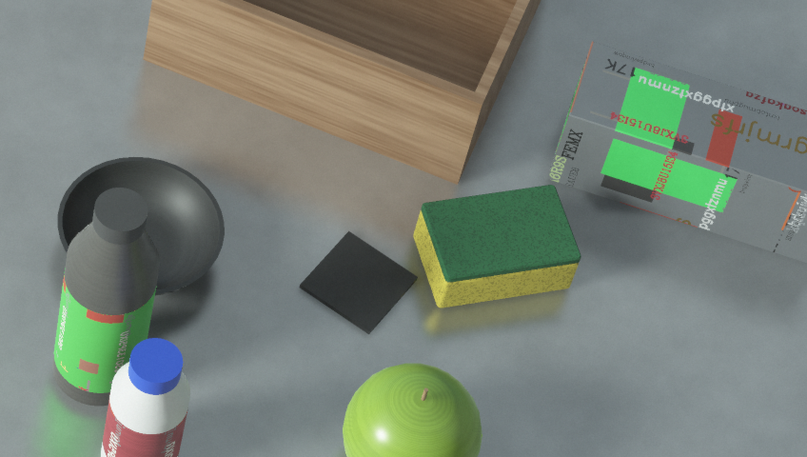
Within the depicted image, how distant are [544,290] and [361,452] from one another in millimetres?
205

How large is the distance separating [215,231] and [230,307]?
0.156 ft

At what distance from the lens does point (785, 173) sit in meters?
1.91

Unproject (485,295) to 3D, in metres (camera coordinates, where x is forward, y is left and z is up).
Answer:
(1.890, -0.052, -0.042)

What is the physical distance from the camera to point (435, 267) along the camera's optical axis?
1.88 meters

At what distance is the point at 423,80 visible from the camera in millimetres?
1882

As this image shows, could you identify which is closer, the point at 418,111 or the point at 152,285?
the point at 152,285

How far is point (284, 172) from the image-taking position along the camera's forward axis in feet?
6.33

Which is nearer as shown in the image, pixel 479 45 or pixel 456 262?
pixel 456 262

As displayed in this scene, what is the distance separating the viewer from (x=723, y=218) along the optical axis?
194.4 centimetres

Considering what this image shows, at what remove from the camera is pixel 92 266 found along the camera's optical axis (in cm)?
170.5

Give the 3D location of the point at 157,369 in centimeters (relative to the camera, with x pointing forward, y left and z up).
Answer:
(170.4, 13.9, -8.0)

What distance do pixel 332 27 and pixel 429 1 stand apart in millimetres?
72

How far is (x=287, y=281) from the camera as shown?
1.88 meters

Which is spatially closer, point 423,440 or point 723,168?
point 423,440

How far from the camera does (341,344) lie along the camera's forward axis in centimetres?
186.2

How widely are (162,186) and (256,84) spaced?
10.1cm

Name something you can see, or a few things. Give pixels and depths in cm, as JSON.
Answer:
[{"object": "sponge", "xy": [496, 246], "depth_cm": 188.0}, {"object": "tile", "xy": [358, 282], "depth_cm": 188.7}]
